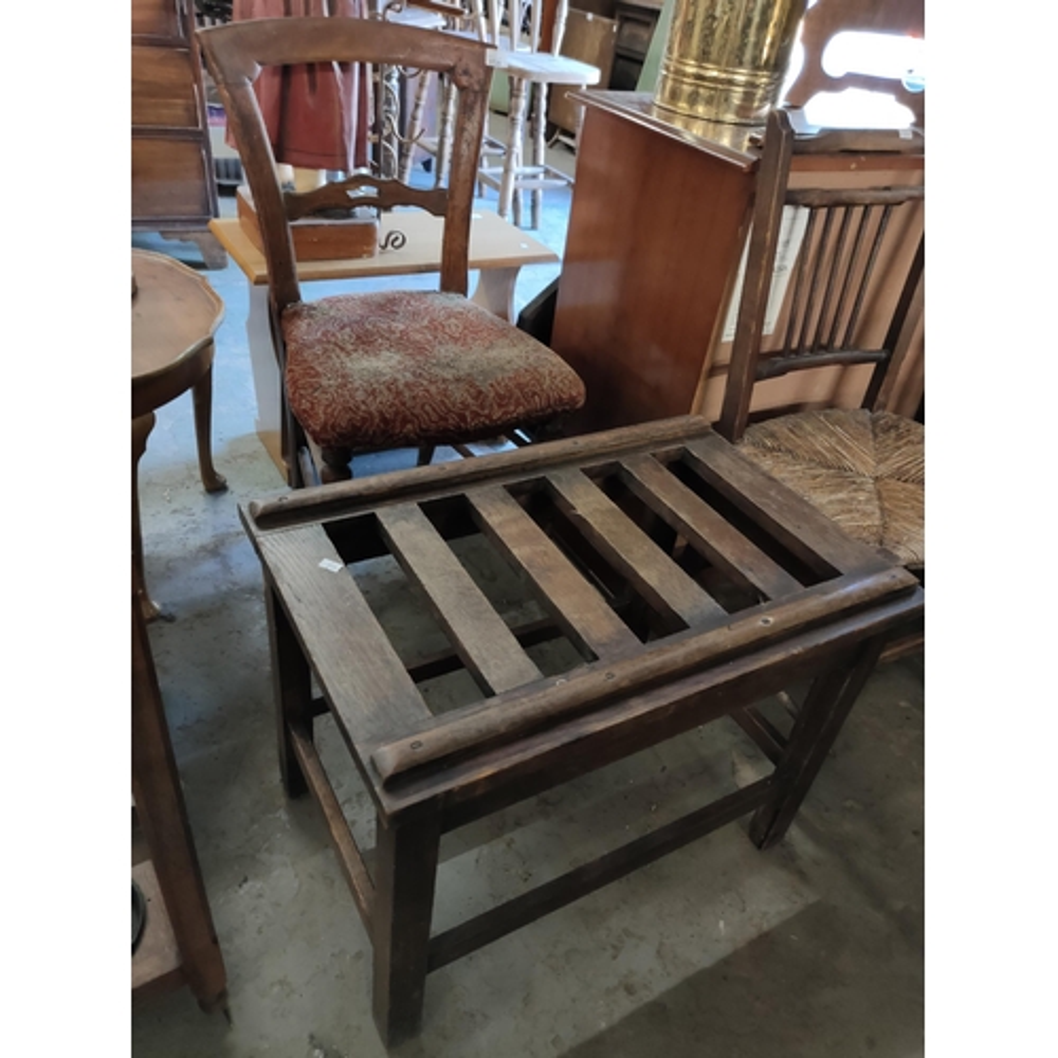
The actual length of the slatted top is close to 2.1 ft.
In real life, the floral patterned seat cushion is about 1.2 ft long.
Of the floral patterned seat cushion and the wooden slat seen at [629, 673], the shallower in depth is the wooden slat.
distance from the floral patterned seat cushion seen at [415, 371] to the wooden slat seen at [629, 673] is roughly 1.9 ft
